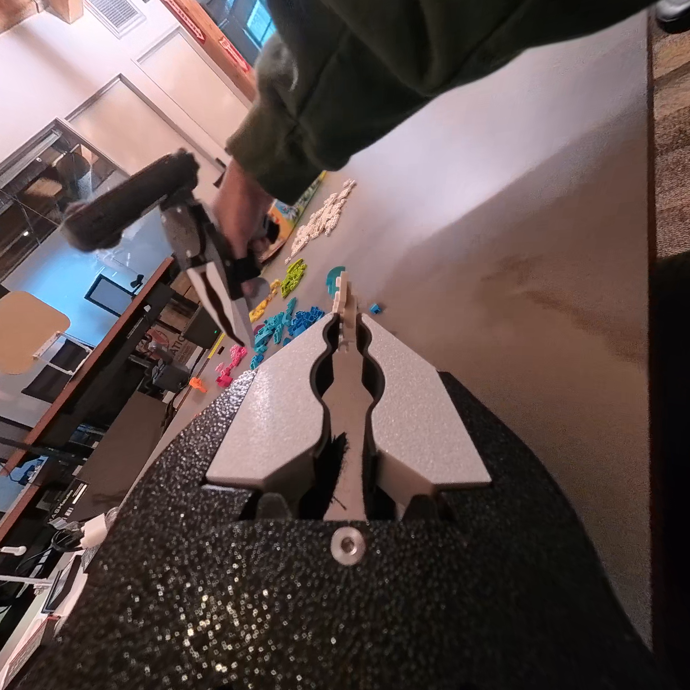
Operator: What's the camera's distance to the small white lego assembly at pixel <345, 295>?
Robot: 140 mm
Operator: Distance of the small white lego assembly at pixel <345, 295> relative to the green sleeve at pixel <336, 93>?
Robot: 190 mm
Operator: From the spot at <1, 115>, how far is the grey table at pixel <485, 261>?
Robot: 4726 mm
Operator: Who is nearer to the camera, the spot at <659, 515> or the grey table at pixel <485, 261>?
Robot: the spot at <659, 515>
